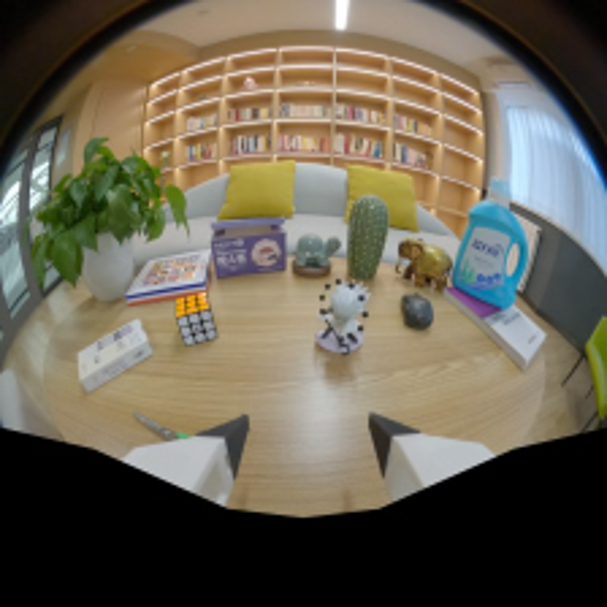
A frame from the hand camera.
A hand sweeping in sideways from the right side of the frame would come level with which one first, the book at (169, 275) or the green cactus at (367, 237)?
the green cactus
Starting from the centre of the picture, which direction leads away from the white box at (112, 353), left or right?
right
In a right-to-left scan of the image, is the blue detergent bottle at (491, 250) met after or before the midpoint?
before
